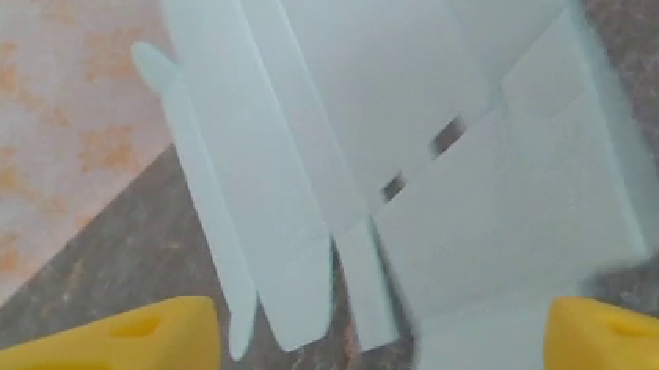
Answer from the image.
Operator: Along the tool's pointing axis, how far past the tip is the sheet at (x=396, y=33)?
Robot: 3.7 inches
